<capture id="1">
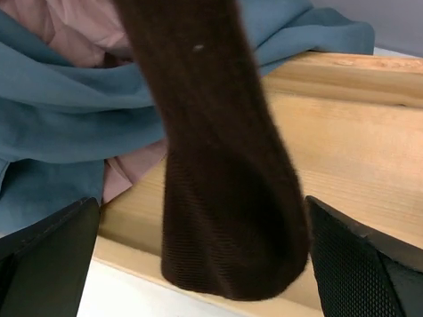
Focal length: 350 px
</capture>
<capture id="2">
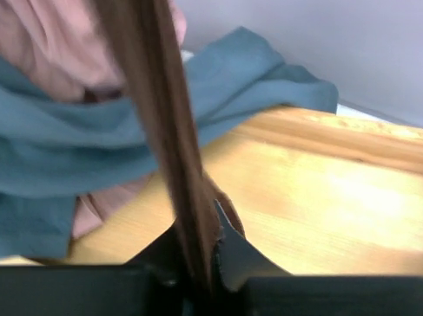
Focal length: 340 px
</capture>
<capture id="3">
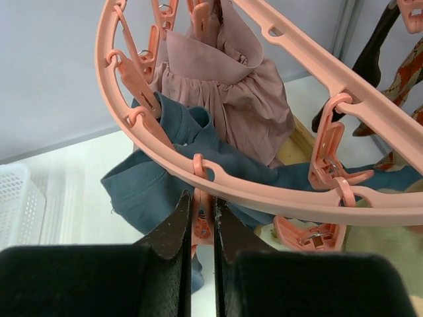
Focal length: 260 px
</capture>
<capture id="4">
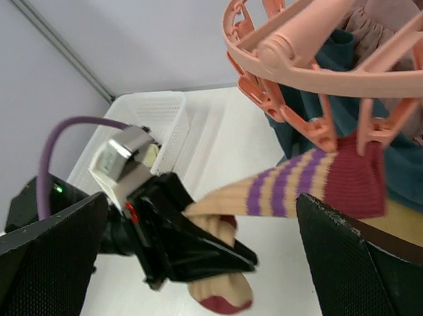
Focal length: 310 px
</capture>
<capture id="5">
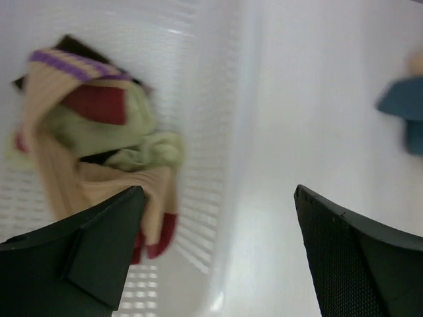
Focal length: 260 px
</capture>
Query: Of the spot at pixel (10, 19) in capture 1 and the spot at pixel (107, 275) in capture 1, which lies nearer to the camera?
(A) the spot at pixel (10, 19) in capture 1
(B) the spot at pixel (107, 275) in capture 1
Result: A
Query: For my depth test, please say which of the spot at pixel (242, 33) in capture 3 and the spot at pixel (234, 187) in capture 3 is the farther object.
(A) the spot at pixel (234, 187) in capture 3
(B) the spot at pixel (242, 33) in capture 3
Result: B
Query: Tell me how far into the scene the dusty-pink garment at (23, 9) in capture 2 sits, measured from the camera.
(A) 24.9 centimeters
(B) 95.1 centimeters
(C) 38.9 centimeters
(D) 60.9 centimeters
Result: A
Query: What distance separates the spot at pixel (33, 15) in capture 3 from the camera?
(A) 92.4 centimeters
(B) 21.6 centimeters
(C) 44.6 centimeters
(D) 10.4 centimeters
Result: C
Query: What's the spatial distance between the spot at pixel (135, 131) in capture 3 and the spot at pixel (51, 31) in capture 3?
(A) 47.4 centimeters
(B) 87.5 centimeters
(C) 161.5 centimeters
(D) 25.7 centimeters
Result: A
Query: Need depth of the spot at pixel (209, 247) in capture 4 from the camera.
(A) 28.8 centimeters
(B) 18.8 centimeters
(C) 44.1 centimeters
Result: A
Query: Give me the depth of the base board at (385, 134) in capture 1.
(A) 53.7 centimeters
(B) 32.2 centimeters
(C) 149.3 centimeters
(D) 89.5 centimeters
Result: B
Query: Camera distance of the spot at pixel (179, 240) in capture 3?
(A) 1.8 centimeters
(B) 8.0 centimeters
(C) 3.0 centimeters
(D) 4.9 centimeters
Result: B
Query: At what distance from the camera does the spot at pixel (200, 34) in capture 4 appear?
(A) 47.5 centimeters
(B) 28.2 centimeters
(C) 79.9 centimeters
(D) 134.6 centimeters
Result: C
